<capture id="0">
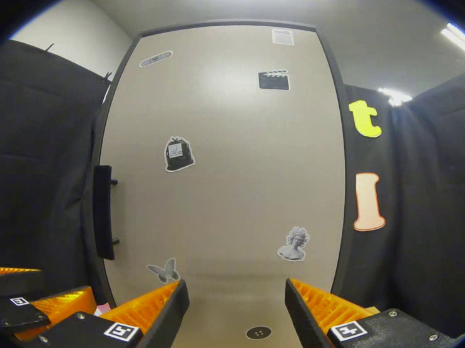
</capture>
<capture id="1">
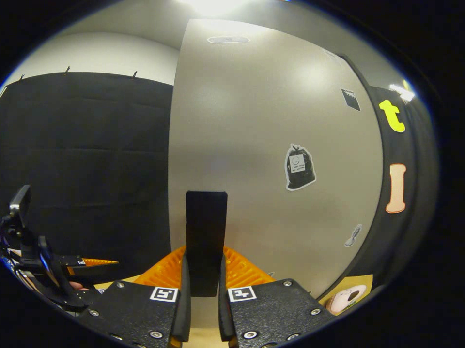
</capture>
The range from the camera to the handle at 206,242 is four inches.
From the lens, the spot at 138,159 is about twenty-four inches away.
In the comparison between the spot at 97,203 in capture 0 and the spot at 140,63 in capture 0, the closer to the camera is the spot at 97,203 in capture 0.
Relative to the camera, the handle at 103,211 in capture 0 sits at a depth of eight inches.
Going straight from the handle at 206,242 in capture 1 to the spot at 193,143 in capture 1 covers four inches.
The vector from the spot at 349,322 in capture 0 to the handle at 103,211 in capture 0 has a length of eleven inches.
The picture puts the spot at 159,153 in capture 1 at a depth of twenty-seven inches.
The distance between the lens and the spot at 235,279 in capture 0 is nine inches.
